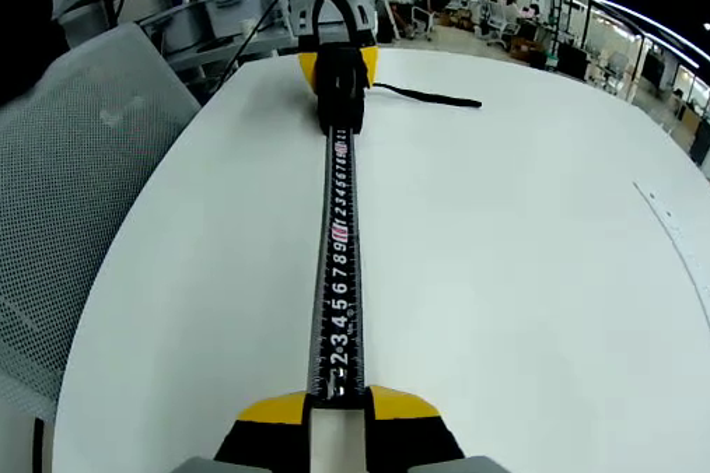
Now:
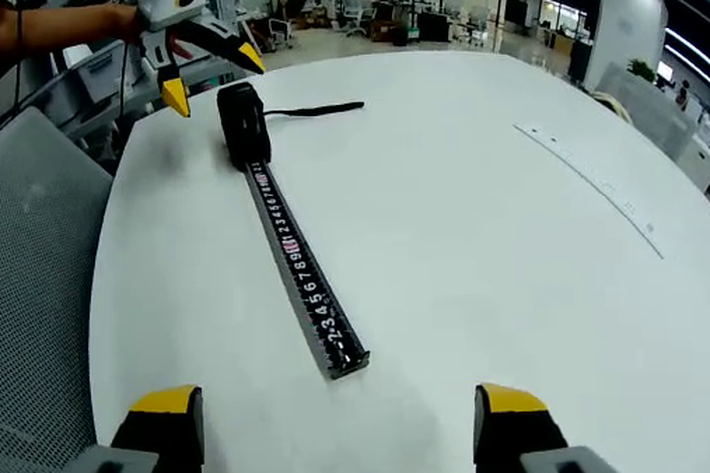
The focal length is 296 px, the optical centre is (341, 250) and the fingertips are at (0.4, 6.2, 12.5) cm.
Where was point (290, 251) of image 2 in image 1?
[337, 237]
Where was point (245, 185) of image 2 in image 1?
[323, 151]
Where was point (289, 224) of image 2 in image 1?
[348, 207]
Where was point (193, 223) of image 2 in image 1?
[255, 173]
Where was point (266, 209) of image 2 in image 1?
[332, 182]
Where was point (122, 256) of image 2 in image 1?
[173, 186]
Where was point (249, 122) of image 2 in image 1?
[344, 83]
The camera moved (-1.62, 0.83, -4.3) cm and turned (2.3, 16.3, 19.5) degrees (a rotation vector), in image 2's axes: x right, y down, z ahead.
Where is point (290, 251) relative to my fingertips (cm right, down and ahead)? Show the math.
Match in image 1: (337, 237)
Lens distortion: small
With the camera's turn undone = (337, 237) rotated by (-2.3, -16.3, -19.5) degrees = (249, 265)
Parallax in x = 249 - 290 = -41 px
Pixels from centre = 249 - 341 = -92 px
Depth = (focal length * move right - pixels from centre * move ahead) / parallax = (296 * (-1.62) - (-92) * (-4.3)) / (-41) = (-479.52 - 395.6) / (-41) = -875.12 / (-41) = 21.3 cm
Right of the camera = (x - centre x) * depth / focal length = (290 - 341) * 21.3 / 296 = -3.7 cm
Down from the camera = (y - centre y) * depth / focal length = (251 - 250) * 21.3 / 296 = 0.1 cm
Offset = (right, down, depth) - fingertips = (-3.7, 0.1, 21.3) - (0.4, 6.2, 12.5) = (-4.1, -6.1, 8.8) cm
Between the fingers? no
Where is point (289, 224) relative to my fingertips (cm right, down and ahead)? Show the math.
Match in image 1: (348, 207)
Lens distortion: small
With the camera's turn undone = (348, 207) rotated by (-2.3, -16.3, -19.5) degrees = (250, 232)
Parallax in x = 250 - 289 = -39 px
Pixels from centre = 250 - 341 = -91 px
Depth = (focal length * move right - pixels from centre * move ahead) / parallax = (296 * (-1.62) - (-91) * (-4.3)) / (-39) = (-479.52 - 391.3) / (-39) = -870.82 / (-39) = 22.3 cm
Right of the camera = (x - centre x) * depth / focal length = (289 - 341) * 22.3 / 296 = -3.9 cm
Down from the camera = (y - centre y) * depth / focal length = (224 - 250) * 22.3 / 296 = -2.0 cm
Offset = (right, down, depth) - fingertips = (-3.9, -2.0, 22.3) - (0.4, 6.2, 12.5) = (-4.3, -8.2, 9.8) cm
Between the fingers? no
